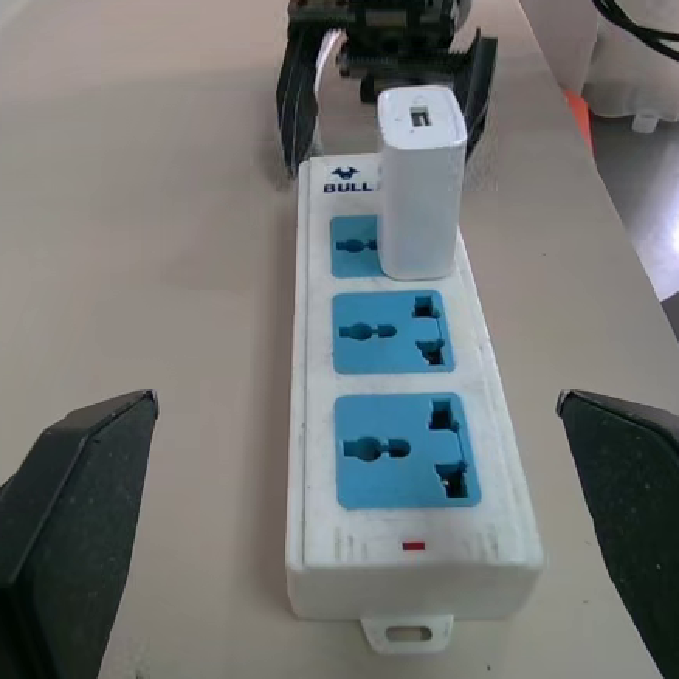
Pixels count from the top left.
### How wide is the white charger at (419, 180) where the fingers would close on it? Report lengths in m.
0.02

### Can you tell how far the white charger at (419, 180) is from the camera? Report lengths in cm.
16

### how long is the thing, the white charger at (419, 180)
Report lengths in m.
0.06

